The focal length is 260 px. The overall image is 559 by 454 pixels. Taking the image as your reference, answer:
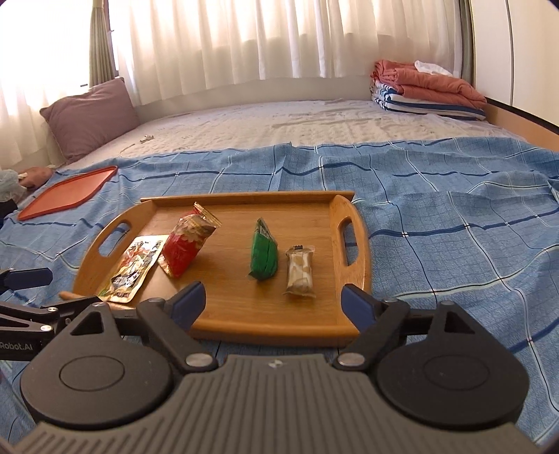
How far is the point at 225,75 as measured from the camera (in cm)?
136.9

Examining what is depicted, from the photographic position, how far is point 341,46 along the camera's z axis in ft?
3.872

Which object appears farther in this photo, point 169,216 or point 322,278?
point 169,216

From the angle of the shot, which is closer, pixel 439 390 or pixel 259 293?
pixel 439 390

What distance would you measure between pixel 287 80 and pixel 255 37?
327 mm

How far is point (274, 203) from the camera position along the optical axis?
413 mm

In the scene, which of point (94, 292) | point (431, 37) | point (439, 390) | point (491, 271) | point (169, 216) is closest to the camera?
point (439, 390)

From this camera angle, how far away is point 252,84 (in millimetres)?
1395

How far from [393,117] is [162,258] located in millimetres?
1006

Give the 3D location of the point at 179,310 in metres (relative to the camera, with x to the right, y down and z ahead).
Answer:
(-0.041, 0.037, 0.101)

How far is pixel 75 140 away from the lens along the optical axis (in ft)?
3.432

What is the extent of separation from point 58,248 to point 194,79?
1389 mm

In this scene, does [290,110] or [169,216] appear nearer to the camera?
[169,216]

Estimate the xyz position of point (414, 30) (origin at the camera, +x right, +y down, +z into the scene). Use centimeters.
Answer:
(81.8, -114.4, 106.9)

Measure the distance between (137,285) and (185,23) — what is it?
161.4 centimetres

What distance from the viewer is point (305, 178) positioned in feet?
1.577

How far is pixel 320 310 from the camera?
0.241 m

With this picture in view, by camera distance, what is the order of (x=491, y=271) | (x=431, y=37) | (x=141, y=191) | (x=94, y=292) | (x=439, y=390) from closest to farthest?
(x=439, y=390)
(x=491, y=271)
(x=94, y=292)
(x=141, y=191)
(x=431, y=37)

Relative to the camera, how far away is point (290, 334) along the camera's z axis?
0.664ft

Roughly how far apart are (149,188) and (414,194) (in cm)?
52.5

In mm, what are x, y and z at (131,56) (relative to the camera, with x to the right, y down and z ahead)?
(-970, -1111, 1285)

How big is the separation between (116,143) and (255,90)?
0.859m

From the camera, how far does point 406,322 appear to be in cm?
7.9
